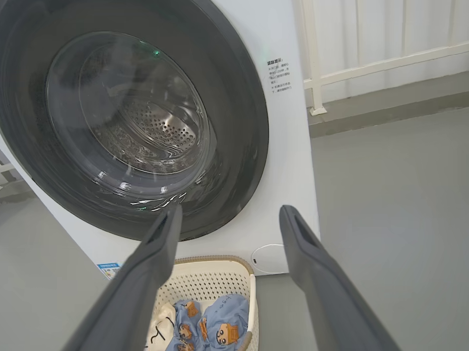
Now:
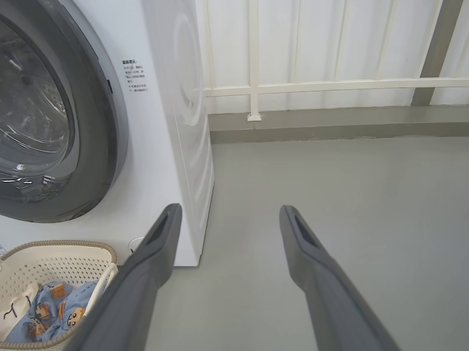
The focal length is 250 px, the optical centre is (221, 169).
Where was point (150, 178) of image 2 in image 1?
[284, 180]
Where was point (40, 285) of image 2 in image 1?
[172, 305]
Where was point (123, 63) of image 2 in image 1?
[268, 64]
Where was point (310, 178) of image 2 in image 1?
[405, 161]
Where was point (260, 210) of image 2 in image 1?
[365, 202]
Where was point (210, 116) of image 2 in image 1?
hidden
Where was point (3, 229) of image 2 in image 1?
[125, 254]
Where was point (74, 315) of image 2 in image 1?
[221, 332]
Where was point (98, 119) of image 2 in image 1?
[250, 125]
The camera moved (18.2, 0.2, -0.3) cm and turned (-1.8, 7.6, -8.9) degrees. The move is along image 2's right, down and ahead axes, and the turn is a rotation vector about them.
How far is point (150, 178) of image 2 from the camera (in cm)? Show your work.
Match in image 1: (284, 180)
Lens distortion: small
Corrected for the turn = (284, 180) rotated by (1.8, -7.6, 8.9) degrees = (248, 179)
Parallax in x = 248 - 150 = 98 px
Pixels from centre = 248 - 221 = 27 px
Depth = (focal length * move right - pixels from centre * move ahead) / parallax = (250 * 18.2 - 27 * (-0.3)) / 98 = (4550 - (-8.1)) / 98 = 4558.1 / 98 = 46.5 cm
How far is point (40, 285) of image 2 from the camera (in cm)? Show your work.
Match in image 1: (172, 305)
Lens distortion: too large to triangulate
Depth by eye ~ 54.7 cm
